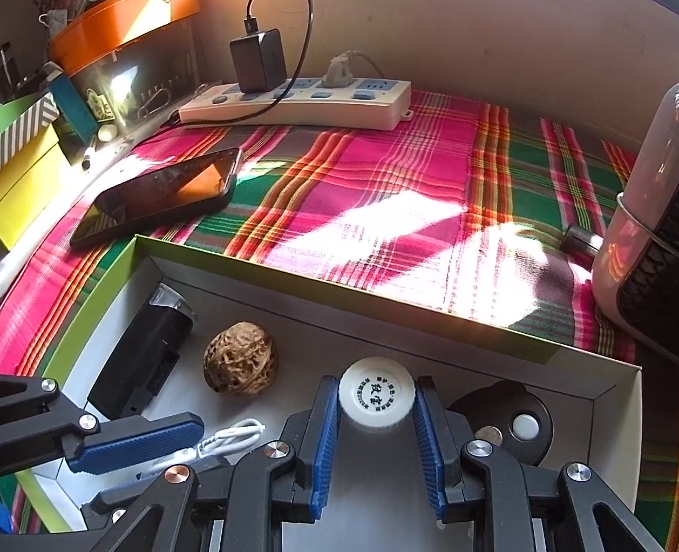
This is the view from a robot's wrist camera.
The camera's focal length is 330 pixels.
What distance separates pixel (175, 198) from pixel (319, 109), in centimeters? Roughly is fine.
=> Around 14 cm.
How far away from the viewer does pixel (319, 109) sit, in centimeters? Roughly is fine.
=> Roughly 27 cm from the viewpoint.
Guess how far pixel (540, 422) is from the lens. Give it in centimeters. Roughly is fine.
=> About 9 cm.
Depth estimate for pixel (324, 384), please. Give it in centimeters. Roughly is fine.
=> The camera is 11 cm from pixel (324, 384).
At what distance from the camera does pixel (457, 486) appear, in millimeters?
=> Roughly 63 mm.
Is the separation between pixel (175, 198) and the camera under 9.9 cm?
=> Nope.
